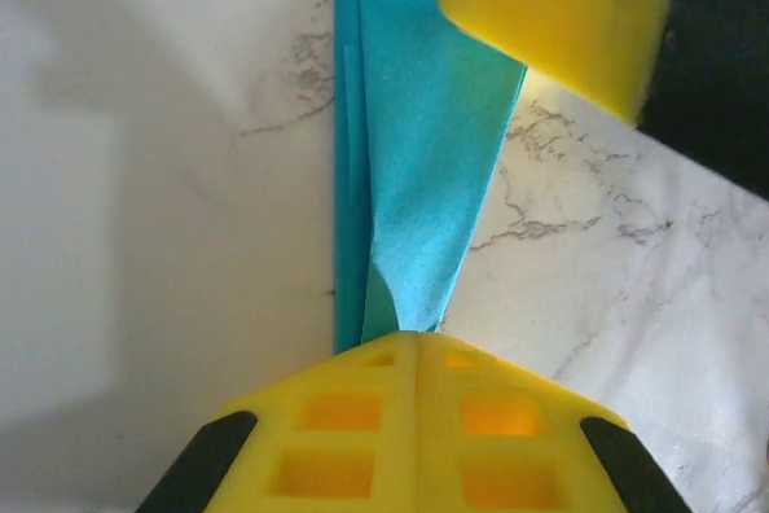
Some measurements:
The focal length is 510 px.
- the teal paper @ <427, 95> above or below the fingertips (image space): above
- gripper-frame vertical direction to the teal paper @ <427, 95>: up
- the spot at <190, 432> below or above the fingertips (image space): below
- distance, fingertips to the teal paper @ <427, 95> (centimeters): 4.9
